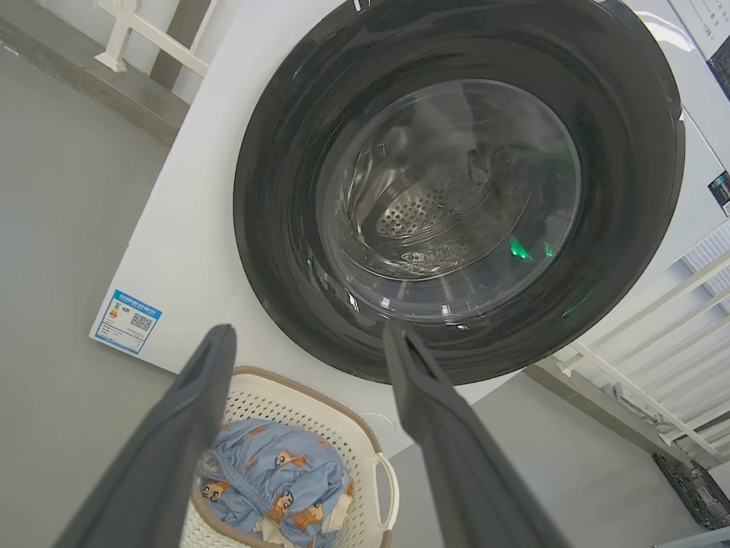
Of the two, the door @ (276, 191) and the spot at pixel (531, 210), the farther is the spot at pixel (531, 210).
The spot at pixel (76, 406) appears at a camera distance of four hundred forty-four millimetres.
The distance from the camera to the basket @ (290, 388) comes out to five hundred fifty-nine millimetres.
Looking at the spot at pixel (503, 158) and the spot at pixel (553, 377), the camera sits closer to the spot at pixel (503, 158).
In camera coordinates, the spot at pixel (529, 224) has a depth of four hundred eighty-five millimetres.
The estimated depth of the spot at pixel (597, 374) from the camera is one thousand nine hundred thirty-five millimetres.
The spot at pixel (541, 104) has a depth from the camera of three hundred ninety-three millimetres.
